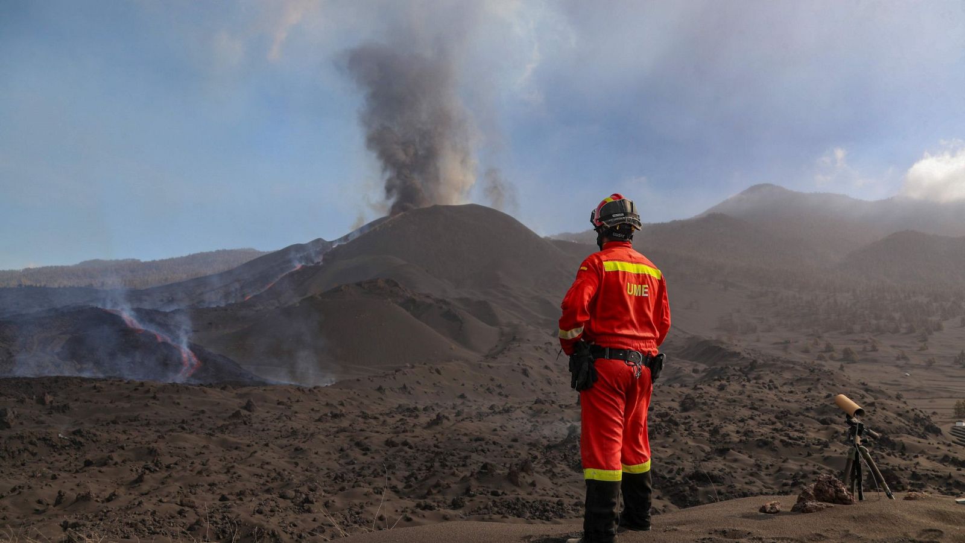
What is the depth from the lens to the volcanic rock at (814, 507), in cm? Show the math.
Opposite edges: (792, 507), (832, 505)
Physical size across the view ≈ 29.1 cm
Apparent size = √((832 − 792)² + (507 − 505)²) = 40 px
Focal length ≈ 600 px
Depth = focal length × physical size / apparent size = 600 × 29.1 / 40 = 436.5 cm
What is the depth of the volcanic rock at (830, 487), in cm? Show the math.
Opposite edges: (812, 488), (852, 496)
Physical size across the view ≈ 30.7 cm
Apparent size = √((852 − 812)² + (496 − 488)²) = 41 px
Depth = focal length × physical size / apparent size = 600 × 30.7 / 41 = 449.3 cm
